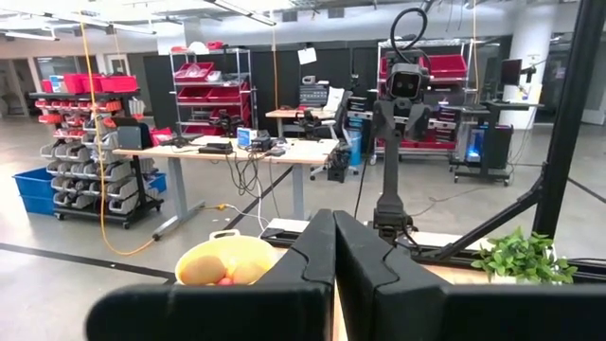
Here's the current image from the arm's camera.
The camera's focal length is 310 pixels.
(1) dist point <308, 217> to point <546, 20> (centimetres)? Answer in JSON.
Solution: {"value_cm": 425.6}
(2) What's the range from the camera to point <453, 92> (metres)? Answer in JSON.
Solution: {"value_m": 4.040}
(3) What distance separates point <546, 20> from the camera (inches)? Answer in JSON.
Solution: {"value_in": 162.2}
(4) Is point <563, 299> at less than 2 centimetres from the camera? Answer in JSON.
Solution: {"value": false}
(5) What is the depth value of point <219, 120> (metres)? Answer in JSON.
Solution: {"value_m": 2.841}
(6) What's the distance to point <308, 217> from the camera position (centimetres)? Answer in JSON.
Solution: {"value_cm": 299.2}
